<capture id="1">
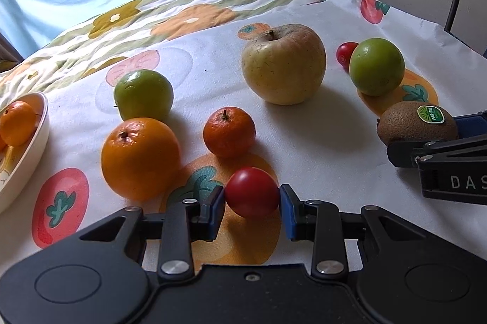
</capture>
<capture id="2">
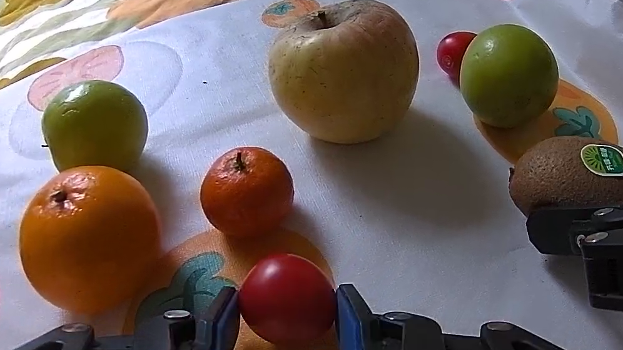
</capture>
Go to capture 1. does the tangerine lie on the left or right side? left
